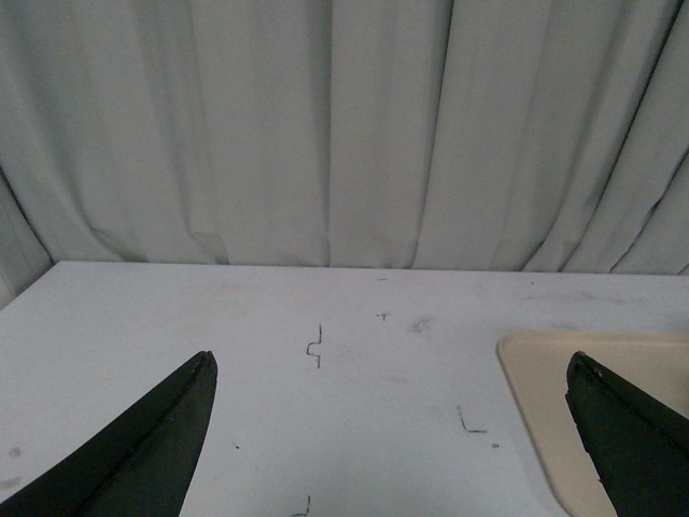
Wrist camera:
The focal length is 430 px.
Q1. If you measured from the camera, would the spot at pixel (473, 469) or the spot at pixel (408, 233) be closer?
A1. The spot at pixel (473, 469).

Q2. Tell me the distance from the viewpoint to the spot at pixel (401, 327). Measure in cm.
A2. 52.0 centimeters.

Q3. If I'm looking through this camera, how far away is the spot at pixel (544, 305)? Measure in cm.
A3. 56.3 centimeters.

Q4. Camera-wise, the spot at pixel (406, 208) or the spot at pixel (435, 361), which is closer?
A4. The spot at pixel (435, 361).

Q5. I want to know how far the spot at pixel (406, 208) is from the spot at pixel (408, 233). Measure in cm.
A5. 4.1 centimeters.

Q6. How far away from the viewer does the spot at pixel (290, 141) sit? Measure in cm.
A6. 50.1 centimeters.

